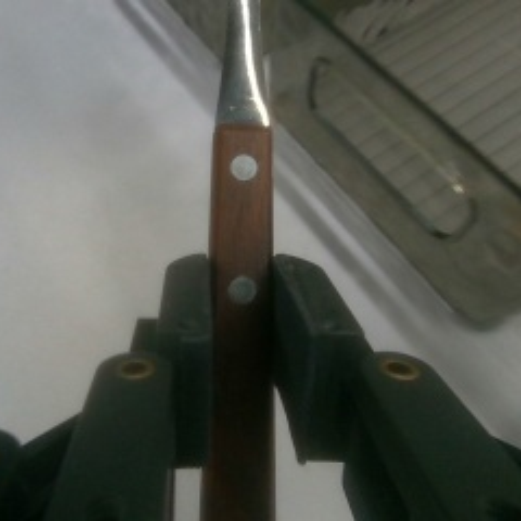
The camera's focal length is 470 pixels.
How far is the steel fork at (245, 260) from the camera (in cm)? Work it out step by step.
Actual size ~ 1.1 cm
Edge pixels: (211, 260), (270, 260)
Size in pixels = 270 - 211 = 59 px
Distance from the camera = focal length * actual size / size in pixels = 470 * 1.1 / 59 = 8.8 cm
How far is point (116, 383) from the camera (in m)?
0.064
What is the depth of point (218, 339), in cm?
8.5
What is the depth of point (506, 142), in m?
0.226
